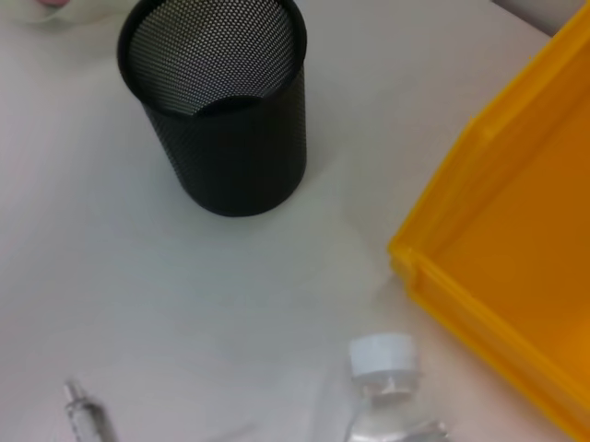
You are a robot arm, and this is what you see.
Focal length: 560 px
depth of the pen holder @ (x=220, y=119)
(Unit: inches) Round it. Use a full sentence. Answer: Looking through the camera, the pen holder @ (x=220, y=119) is about 9 inches away.
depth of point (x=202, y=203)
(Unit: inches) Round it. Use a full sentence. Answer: Looking through the camera, point (x=202, y=203) is about 13 inches away.
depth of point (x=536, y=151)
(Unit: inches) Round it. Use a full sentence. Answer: Looking through the camera, point (x=536, y=151) is about 13 inches away.
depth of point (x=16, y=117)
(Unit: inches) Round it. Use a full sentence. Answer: Looking through the camera, point (x=16, y=117) is about 14 inches away.
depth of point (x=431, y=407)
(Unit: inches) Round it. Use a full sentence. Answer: Looking through the camera, point (x=431, y=407) is about 11 inches away.
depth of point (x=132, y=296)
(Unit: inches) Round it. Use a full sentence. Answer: Looking through the camera, point (x=132, y=296) is about 12 inches away.
